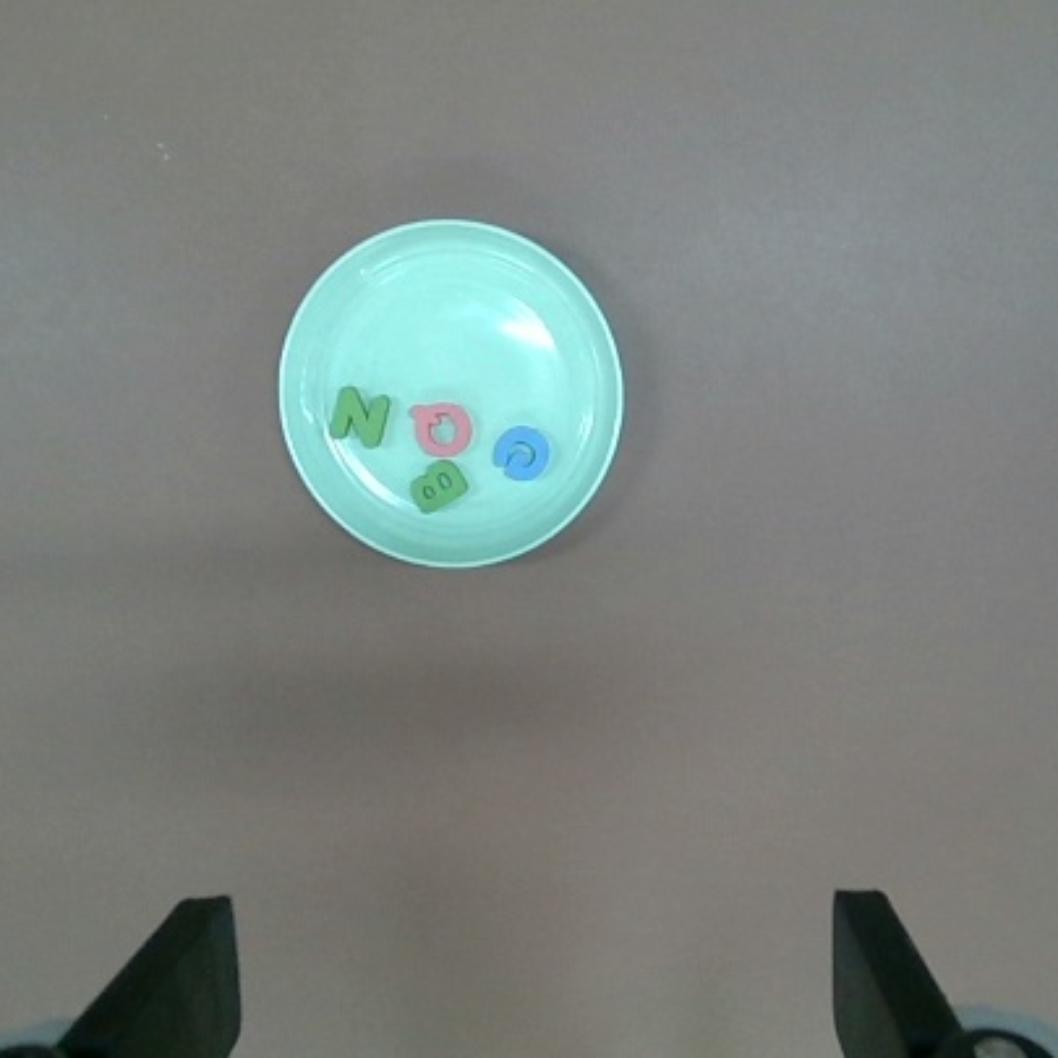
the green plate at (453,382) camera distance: 23.7 in
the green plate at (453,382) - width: 7.7 in
